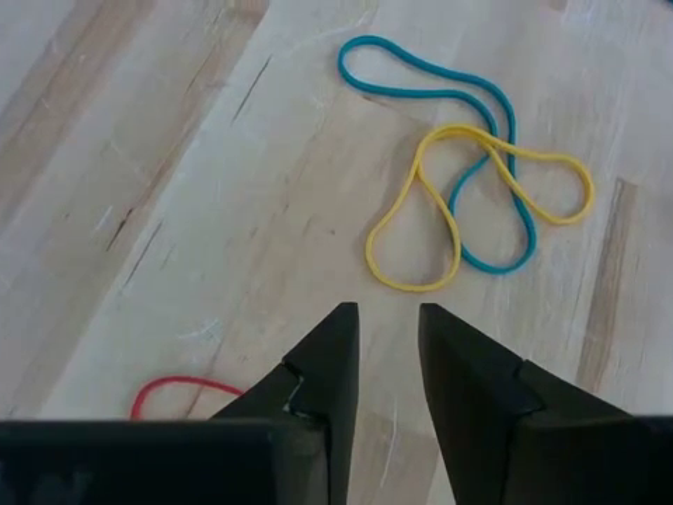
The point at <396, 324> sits 17.4 cm from the camera.
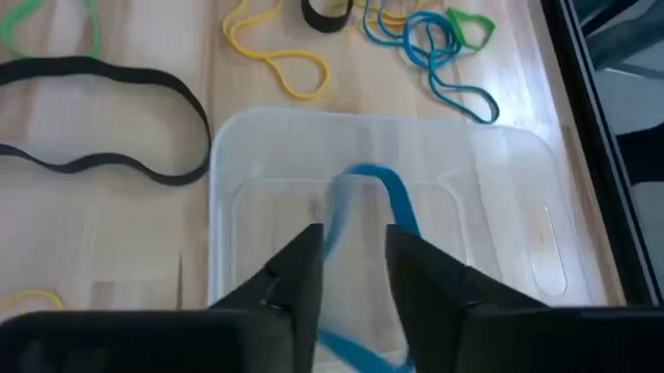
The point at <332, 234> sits 23.1 cm from the camera.
